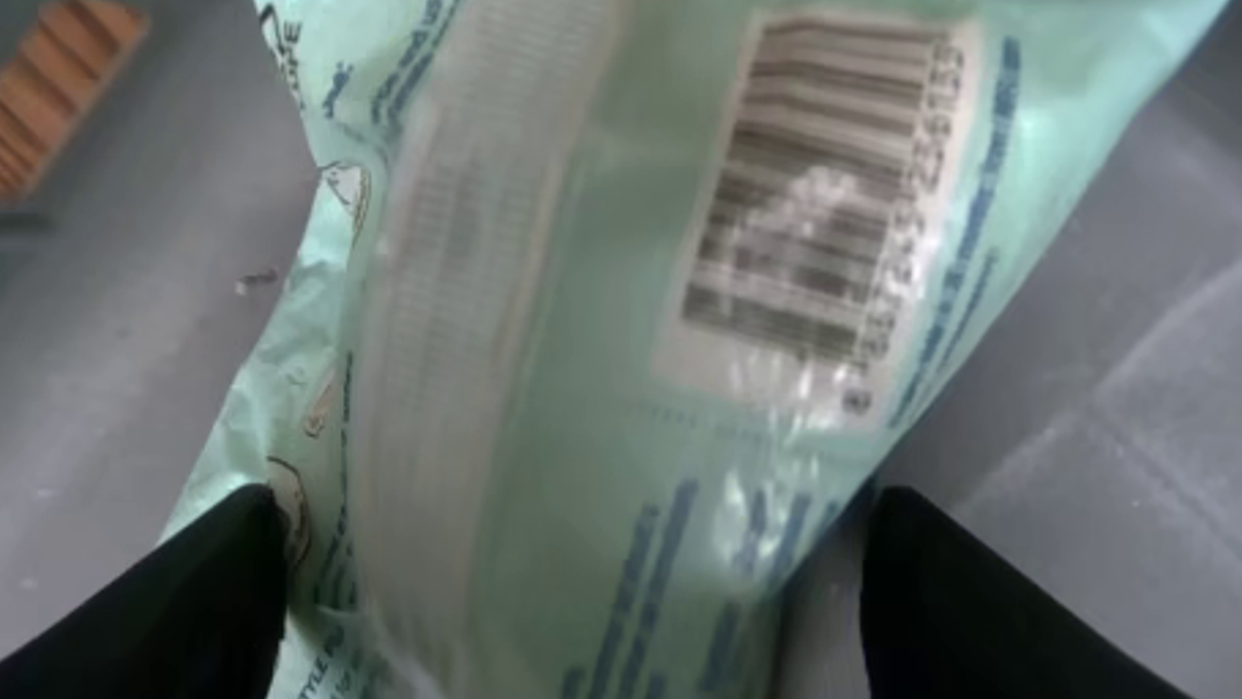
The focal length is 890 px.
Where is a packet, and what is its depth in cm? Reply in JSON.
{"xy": [776, 102], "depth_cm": 7.3}
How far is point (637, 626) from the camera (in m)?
0.078
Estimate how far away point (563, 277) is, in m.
0.075
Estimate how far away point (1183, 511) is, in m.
0.094
